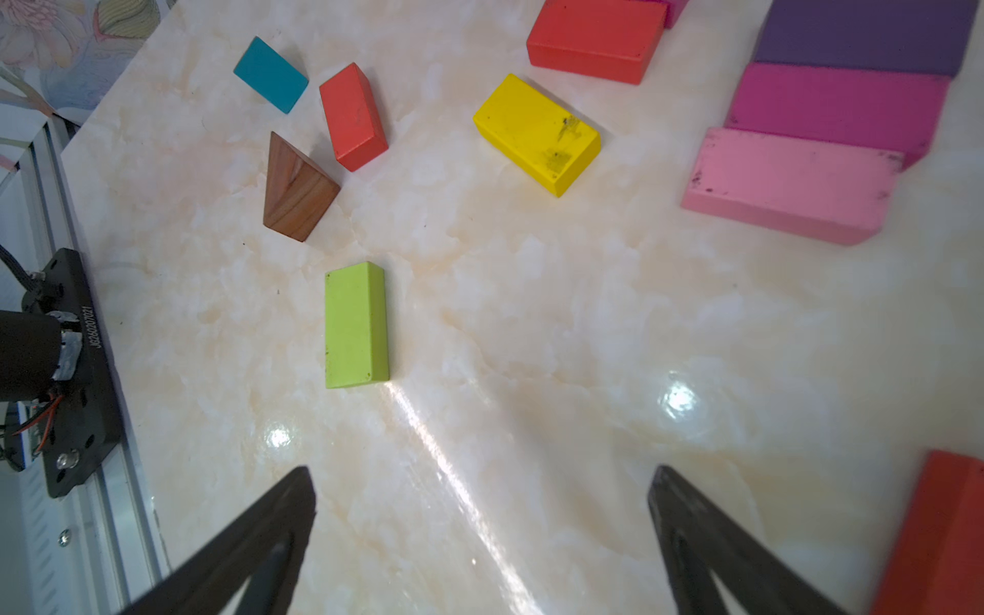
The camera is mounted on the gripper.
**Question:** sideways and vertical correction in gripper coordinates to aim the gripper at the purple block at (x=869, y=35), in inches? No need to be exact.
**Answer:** Move 6 inches to the right and 4 inches up.

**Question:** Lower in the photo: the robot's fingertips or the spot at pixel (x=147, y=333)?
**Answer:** In the photo, the robot's fingertips appear lower than the spot at pixel (x=147, y=333).

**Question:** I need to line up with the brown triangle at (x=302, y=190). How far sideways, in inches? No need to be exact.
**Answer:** Looks like 4 inches to the left.

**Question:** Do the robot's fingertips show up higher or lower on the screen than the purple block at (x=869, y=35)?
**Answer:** In the image, the robot's fingertips appear lower than the purple block at (x=869, y=35).

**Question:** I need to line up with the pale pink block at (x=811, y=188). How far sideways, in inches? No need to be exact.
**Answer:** Looks like 5 inches to the right.

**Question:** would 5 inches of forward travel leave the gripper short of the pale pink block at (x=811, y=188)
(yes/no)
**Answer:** No

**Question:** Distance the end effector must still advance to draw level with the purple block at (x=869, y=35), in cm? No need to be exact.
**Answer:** Close to 9 centimeters.

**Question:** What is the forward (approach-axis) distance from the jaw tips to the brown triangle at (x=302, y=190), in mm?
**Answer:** 145 millimeters more.

